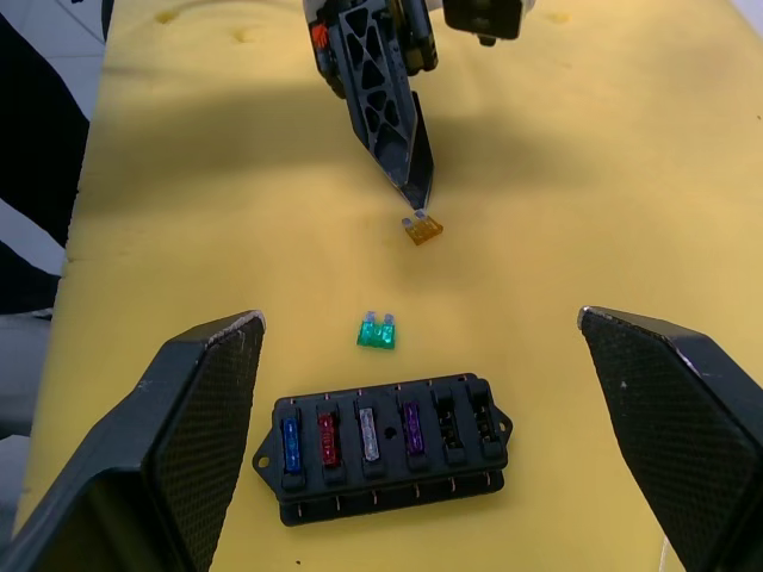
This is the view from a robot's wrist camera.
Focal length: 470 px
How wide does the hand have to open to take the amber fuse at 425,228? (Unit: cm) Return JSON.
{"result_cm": 1.8}

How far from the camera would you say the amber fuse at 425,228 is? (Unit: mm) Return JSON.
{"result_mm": 264}

